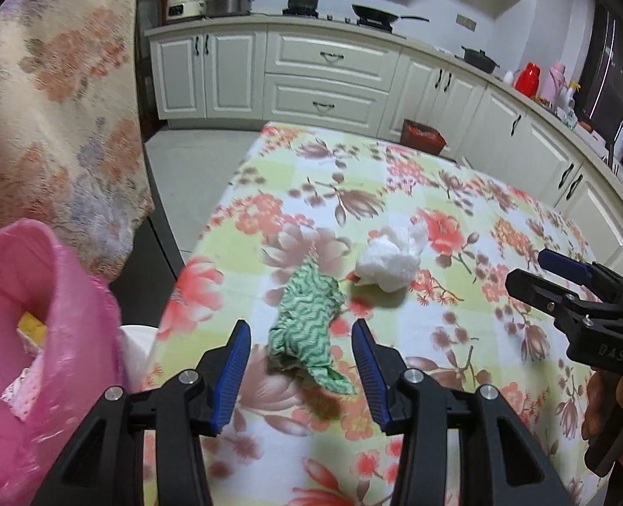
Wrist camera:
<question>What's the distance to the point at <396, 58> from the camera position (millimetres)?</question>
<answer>1131mm.</answer>
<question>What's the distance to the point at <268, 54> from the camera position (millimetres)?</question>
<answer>1171mm.</answer>
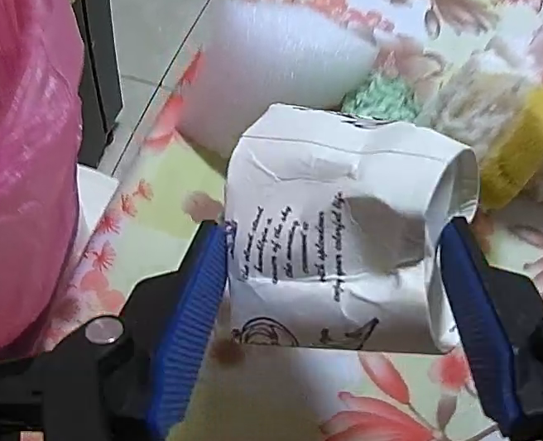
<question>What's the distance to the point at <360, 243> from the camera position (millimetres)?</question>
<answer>110mm.</answer>
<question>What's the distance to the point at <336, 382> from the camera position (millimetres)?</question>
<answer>205mm.</answer>
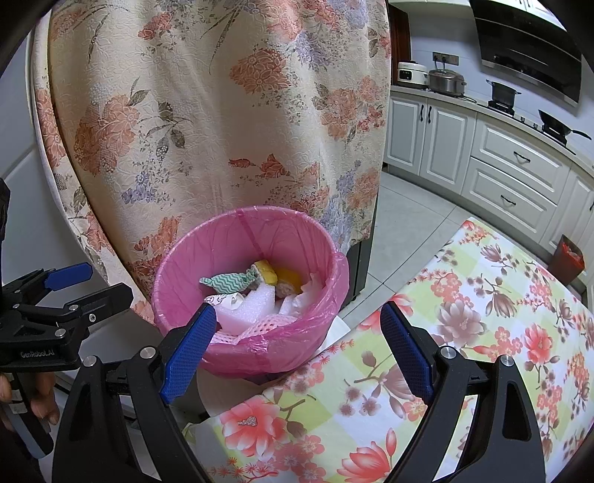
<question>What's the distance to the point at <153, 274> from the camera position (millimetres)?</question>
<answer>288mm.</answer>
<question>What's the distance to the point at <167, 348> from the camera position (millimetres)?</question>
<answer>74mm.</answer>
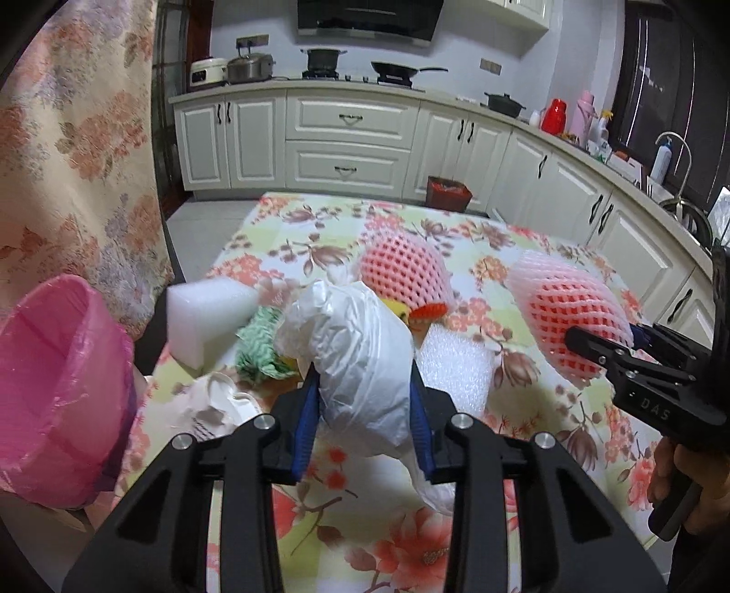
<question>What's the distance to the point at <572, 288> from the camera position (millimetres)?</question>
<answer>166mm.</answer>
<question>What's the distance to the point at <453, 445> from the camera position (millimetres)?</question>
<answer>71mm.</answer>
